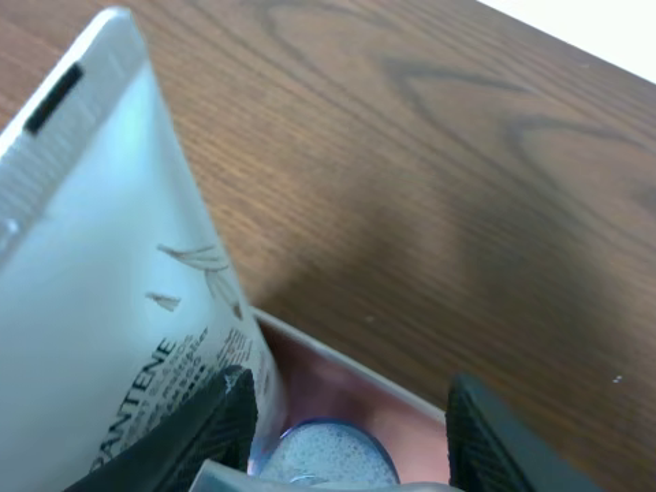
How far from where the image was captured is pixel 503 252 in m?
0.271

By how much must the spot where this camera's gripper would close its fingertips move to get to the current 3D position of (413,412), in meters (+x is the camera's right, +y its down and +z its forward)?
(0.041, 0.052, 0.134)

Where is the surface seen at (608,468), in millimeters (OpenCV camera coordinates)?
(152, 120, 232)

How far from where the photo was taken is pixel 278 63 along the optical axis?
1.012ft

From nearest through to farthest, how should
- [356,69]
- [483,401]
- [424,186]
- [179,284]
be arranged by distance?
[483,401]
[179,284]
[424,186]
[356,69]

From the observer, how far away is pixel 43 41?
0.300 meters

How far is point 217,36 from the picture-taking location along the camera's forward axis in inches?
12.30

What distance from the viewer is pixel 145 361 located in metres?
0.091

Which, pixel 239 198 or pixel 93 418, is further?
pixel 239 198

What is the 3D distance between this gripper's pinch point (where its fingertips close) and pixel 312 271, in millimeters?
165

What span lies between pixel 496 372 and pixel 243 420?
203mm

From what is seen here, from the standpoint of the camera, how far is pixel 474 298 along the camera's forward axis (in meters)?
0.260

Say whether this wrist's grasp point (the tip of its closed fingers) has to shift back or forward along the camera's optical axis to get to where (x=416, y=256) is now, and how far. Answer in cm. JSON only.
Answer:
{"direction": "forward", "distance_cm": 17.1}

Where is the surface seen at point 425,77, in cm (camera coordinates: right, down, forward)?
(7.0, -12.1, 31.4)

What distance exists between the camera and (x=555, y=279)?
0.878 feet

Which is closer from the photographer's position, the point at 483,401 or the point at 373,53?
the point at 483,401

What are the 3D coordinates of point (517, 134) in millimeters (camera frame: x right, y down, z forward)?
(132, -78, 303)

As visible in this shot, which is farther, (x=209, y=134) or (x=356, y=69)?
(x=356, y=69)

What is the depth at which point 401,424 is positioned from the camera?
0.226 metres

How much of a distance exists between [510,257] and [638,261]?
3.44 inches

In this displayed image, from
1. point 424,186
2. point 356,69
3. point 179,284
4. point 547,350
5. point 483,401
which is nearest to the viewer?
point 483,401

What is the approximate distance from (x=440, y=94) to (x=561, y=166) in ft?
0.316

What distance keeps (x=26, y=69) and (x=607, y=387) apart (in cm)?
40.8

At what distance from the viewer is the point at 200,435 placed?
7.0 centimetres

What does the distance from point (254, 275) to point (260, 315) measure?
2.3cm

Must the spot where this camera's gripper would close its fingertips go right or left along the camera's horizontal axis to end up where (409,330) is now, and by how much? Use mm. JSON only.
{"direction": "right", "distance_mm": 43}
